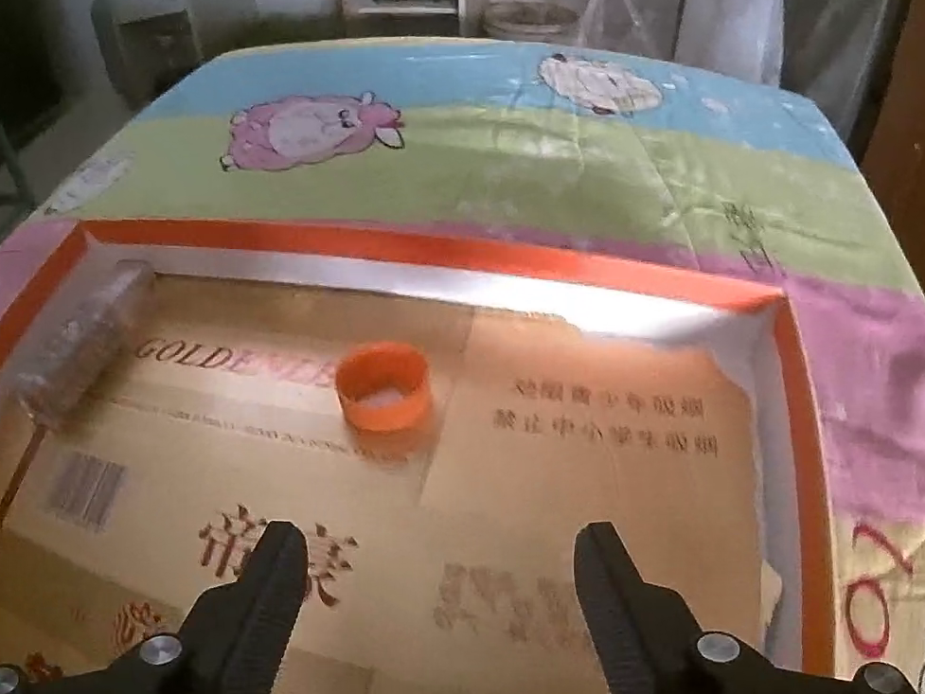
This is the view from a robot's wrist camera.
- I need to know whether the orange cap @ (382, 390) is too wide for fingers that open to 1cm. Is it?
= yes
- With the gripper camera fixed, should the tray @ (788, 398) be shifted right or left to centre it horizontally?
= left
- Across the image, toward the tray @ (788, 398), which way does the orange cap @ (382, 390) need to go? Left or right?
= right
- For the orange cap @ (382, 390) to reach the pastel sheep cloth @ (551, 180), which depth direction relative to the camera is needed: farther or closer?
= farther
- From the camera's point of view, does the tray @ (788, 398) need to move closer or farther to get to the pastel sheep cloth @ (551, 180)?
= farther
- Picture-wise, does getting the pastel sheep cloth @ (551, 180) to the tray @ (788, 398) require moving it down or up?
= down
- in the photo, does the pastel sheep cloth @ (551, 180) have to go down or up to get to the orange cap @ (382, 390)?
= down
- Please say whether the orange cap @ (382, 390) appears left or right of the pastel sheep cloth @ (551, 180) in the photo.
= left
